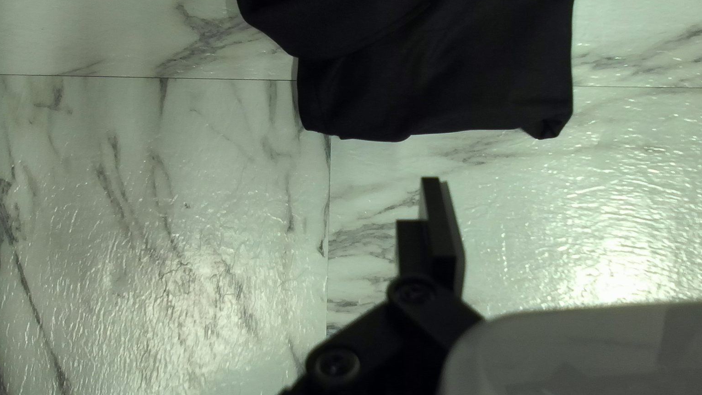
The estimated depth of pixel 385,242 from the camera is 375 mm.
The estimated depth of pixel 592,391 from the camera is 63 mm.
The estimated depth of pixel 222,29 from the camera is 382 mm.
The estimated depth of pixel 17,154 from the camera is 398 mm.
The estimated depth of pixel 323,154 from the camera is 378 mm.
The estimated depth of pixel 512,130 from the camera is 366 mm.
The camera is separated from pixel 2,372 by 404 mm.
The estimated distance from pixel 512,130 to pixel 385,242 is 129 mm.
